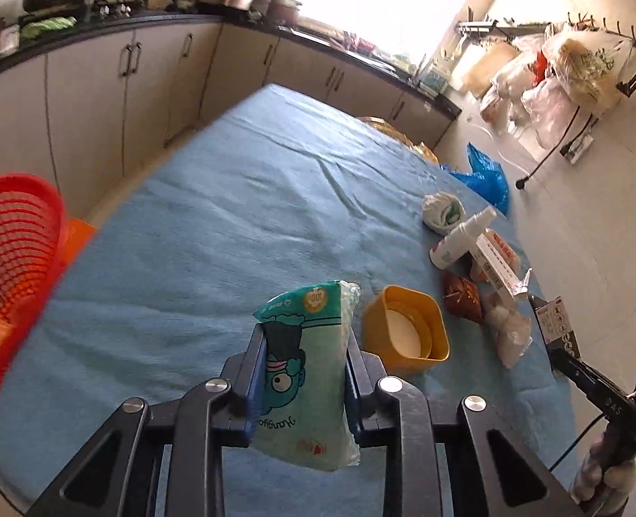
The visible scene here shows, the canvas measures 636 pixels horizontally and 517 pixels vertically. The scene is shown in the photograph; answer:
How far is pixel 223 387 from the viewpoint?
7.7cm

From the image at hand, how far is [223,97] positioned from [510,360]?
179.1 cm

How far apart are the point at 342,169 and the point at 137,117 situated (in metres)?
1.064

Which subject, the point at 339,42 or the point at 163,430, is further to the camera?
the point at 339,42

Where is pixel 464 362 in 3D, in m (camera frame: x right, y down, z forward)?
(0.149, 0.104, 0.243)

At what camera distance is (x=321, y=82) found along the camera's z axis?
1333 mm

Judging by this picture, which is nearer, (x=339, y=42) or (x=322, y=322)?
(x=322, y=322)

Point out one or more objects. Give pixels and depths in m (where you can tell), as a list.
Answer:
- blue table (213, 210): 0.226 m
- teal tissue pack (305, 374): 0.097 m
- red basket (0, 266)

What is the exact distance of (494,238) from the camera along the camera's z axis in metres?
0.372

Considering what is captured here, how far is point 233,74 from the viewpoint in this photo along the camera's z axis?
132.1 centimetres

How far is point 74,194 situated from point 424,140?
1.767 meters

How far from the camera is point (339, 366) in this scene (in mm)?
95

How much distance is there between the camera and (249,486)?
112 mm

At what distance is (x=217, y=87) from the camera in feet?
4.527

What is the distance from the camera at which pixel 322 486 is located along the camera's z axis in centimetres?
12.6

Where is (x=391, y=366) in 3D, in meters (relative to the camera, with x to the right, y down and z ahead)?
(0.054, 0.078, 0.188)

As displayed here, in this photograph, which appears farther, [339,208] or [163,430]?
[339,208]

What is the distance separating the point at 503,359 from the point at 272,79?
1.627m
